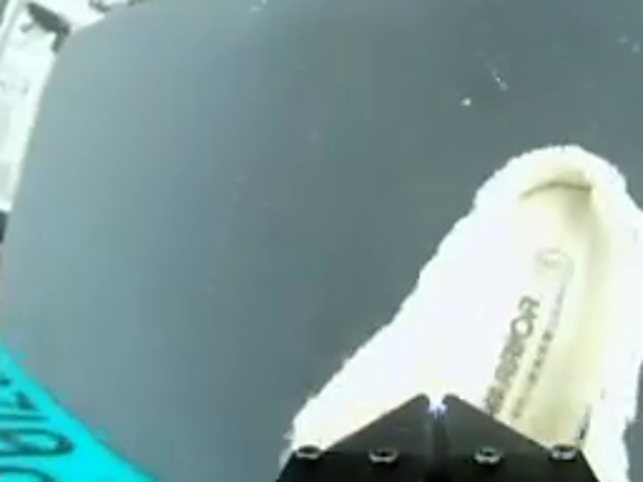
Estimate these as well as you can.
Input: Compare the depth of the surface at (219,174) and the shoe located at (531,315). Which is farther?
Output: surface at (219,174)
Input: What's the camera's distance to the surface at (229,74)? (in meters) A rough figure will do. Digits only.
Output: 0.34
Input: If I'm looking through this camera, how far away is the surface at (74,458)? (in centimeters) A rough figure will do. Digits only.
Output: 32
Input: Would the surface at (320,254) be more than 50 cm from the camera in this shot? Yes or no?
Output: no
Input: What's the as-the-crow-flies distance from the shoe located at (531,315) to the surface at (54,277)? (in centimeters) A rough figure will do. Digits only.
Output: 43
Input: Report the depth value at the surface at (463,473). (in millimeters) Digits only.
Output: 79
